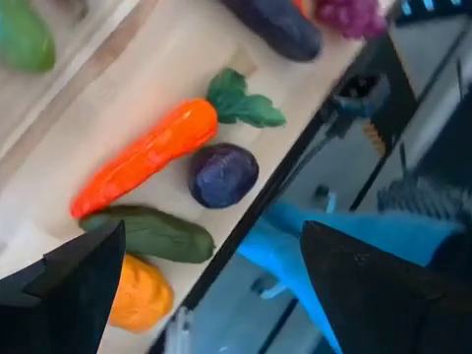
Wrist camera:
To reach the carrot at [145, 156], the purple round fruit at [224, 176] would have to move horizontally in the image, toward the left.
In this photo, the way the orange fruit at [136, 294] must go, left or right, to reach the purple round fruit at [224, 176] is right.
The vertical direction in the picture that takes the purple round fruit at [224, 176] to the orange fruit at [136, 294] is down.
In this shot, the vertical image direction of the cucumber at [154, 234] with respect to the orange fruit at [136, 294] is up.
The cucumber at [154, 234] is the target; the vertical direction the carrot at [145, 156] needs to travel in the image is down.
